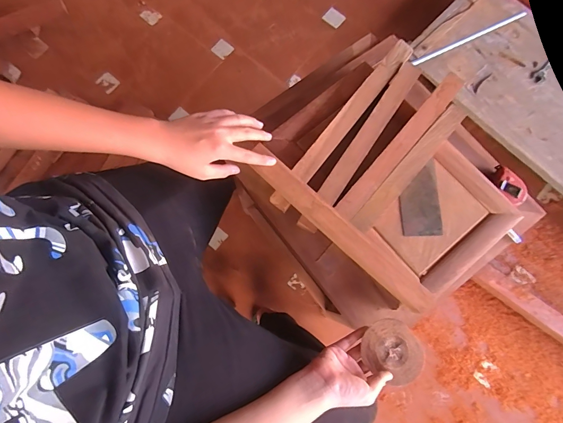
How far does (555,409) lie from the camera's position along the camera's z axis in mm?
1029

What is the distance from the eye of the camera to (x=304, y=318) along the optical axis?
1.022 metres

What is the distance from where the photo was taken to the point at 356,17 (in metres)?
1.320

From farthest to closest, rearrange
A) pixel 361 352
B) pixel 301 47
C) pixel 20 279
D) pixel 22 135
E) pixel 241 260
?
pixel 301 47 → pixel 241 260 → pixel 361 352 → pixel 22 135 → pixel 20 279

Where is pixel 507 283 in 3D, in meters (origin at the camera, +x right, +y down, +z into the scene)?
(0.679, 0.218, 1.043)

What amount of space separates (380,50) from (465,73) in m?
0.607

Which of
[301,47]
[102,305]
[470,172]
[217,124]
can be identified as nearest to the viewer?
[102,305]

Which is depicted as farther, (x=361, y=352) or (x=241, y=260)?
(x=241, y=260)

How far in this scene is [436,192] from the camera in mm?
570

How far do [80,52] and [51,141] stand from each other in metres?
1.089

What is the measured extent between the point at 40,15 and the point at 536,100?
1.701 meters

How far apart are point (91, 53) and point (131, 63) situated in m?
0.141

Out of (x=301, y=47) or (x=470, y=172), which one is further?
(x=301, y=47)

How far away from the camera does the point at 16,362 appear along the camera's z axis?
231mm

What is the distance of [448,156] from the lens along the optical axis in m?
0.583

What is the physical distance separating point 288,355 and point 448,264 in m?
0.290

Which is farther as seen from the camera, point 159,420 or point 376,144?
point 376,144

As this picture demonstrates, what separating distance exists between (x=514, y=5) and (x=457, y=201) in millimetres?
1090

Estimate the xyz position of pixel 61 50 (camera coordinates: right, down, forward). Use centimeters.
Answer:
(-80.7, -58.8, 120.9)

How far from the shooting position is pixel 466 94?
111.4 centimetres

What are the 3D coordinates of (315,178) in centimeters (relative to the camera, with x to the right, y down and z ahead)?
(5.3, -5.2, 54.3)

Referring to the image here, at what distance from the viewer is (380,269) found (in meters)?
0.468

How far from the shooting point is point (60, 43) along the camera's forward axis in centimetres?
120.0
